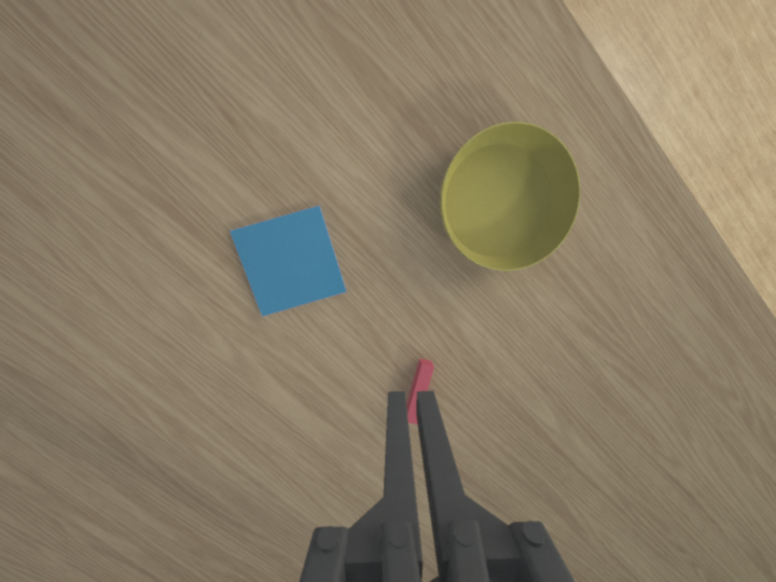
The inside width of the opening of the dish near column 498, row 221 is 12 cm.
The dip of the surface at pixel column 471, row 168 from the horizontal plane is 0 deg.
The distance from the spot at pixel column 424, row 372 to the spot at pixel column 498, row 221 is 16 cm.
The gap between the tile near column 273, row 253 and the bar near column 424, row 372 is 10 cm.
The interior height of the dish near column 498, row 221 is 3 cm.
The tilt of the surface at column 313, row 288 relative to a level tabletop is 0 deg.
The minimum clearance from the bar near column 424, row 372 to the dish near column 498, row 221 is 11 cm.
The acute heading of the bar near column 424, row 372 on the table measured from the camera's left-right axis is 76 deg.
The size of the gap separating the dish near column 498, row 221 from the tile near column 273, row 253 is 10 cm.
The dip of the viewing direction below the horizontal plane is 78 deg.
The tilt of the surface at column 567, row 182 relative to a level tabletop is 75 deg.
